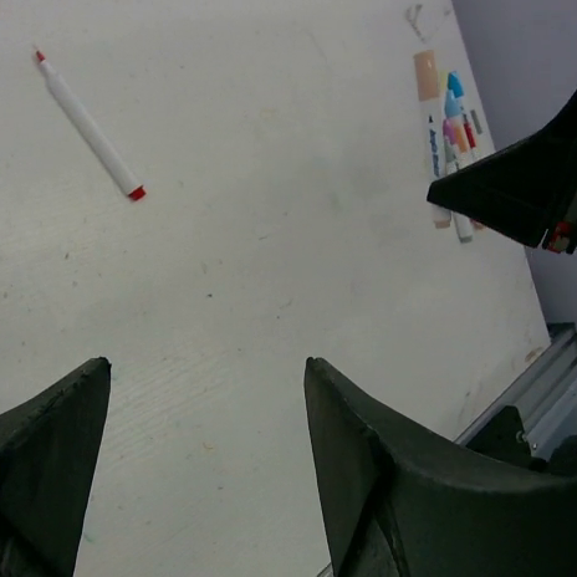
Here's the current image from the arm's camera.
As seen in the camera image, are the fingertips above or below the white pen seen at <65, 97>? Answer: below
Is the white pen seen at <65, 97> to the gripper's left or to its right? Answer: left
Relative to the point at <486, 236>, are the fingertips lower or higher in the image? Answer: lower
